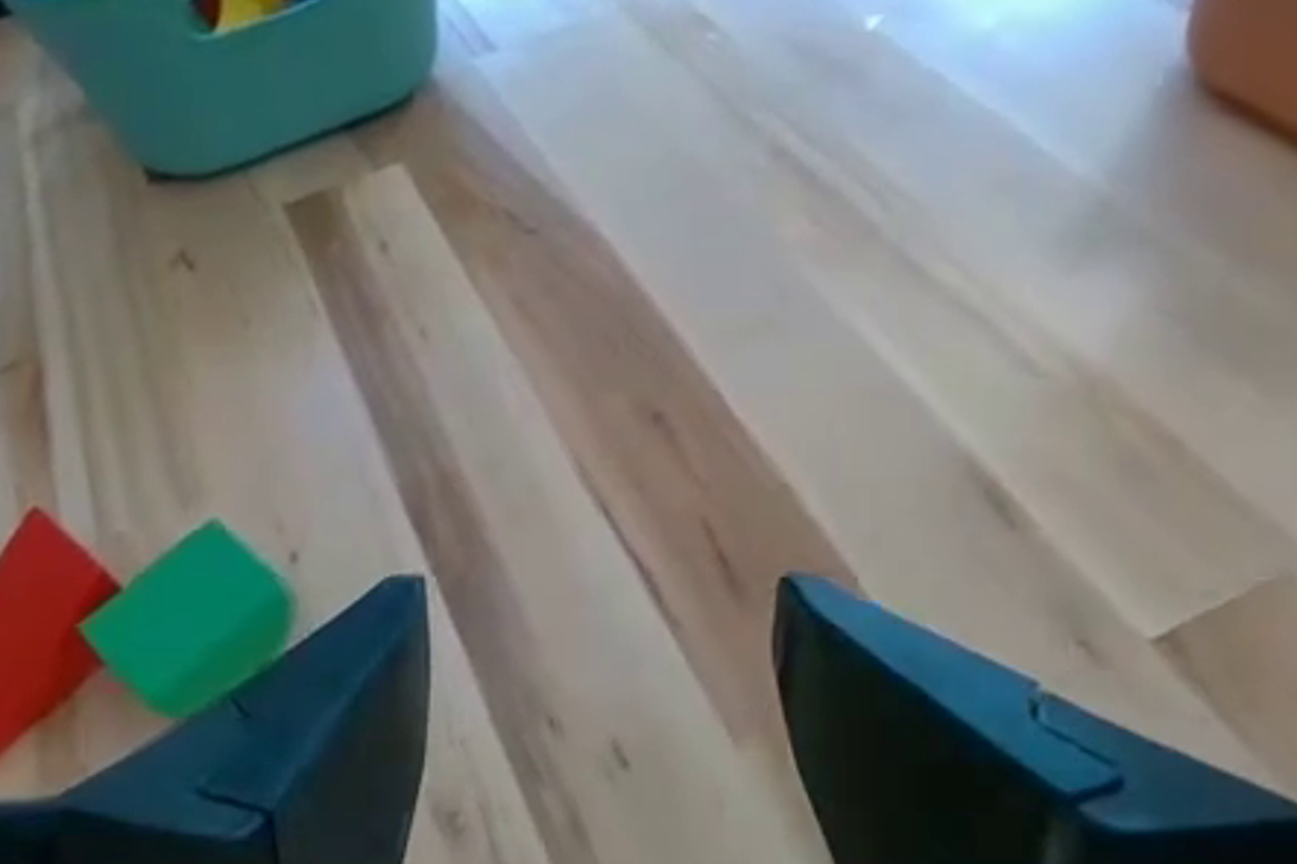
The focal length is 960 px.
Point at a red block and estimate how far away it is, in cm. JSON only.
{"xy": [10, 666], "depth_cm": 21.7}
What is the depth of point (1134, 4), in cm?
33.7
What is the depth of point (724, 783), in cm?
19.5
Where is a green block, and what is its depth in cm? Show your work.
Position in the image: (185, 634)
Edge pixels: (122, 682), (268, 568)
Size in pixels = √((268 − 122)² + (682 − 568)²) = 185 px
True size ≈ 3.9 cm
Distance = focal length × true size / size in pixels = 960 × 3.9 / 185 = 20.2 cm
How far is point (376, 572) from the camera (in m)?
0.24
